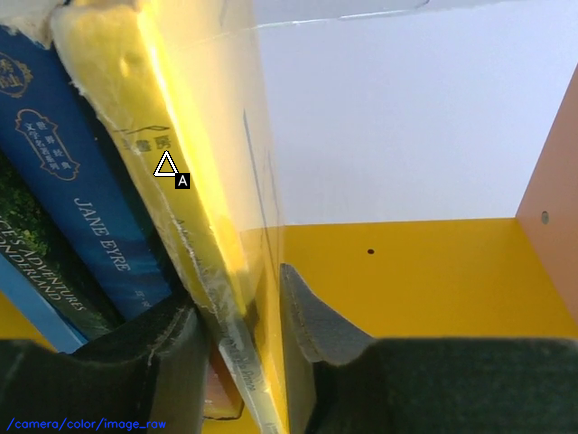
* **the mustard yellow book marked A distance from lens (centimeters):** 7.7
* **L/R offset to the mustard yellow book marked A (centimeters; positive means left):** 1.2
